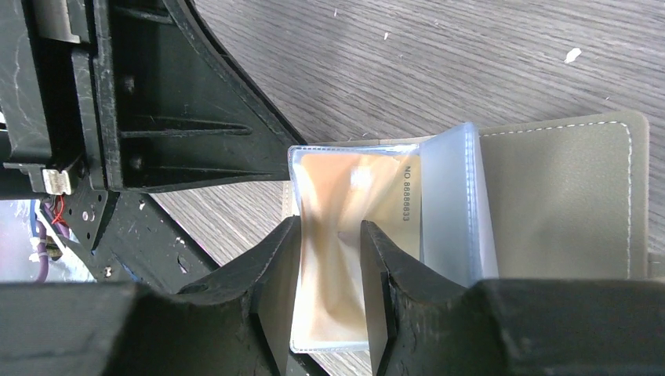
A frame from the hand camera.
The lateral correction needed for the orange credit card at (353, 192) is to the right.
